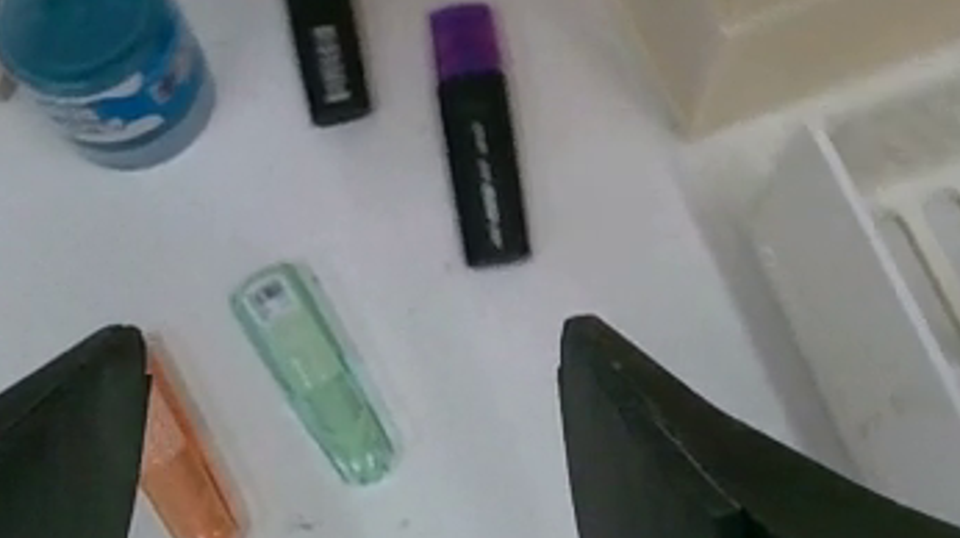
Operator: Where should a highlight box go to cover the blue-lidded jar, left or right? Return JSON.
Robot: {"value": "left"}
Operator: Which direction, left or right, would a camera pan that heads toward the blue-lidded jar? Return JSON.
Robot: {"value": "left"}
